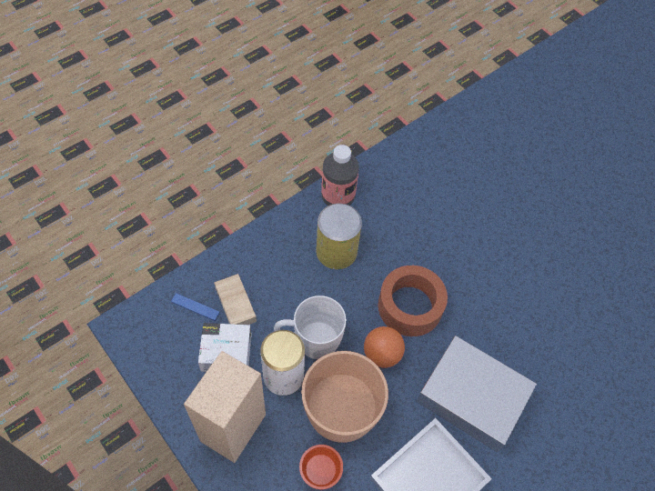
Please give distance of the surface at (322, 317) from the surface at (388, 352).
136 millimeters.
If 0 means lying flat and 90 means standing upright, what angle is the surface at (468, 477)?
0 deg.
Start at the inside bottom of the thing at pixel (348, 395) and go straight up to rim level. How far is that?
72 millimeters.
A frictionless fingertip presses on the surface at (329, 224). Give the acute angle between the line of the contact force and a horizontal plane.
90 deg.
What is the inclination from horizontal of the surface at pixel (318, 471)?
0 deg.
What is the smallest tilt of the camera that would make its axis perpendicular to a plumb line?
60 deg.
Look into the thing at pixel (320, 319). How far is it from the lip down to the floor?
86 millimeters.
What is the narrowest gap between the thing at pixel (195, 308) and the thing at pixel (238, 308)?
8 millimeters.
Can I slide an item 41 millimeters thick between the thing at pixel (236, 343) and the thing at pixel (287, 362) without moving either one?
Nope.
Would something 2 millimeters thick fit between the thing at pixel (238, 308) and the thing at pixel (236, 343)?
Yep.
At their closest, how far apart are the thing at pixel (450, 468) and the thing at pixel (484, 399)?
13 millimeters.
